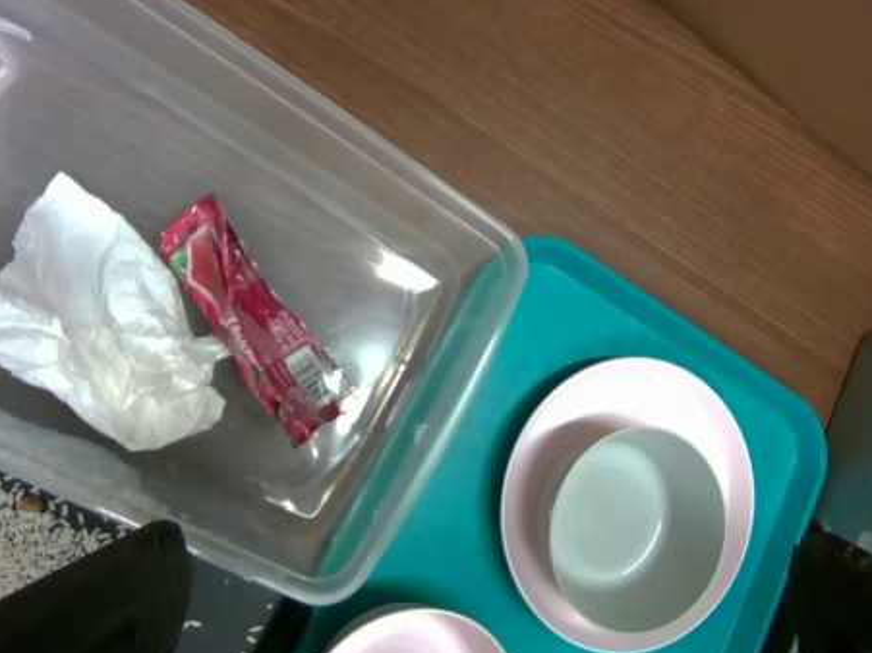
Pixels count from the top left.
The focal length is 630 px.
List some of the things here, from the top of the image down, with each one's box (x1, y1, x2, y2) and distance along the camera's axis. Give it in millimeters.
- red snack wrapper: [160, 195, 344, 446]; 320 mm
- white cup: [549, 427, 731, 634]; 419 mm

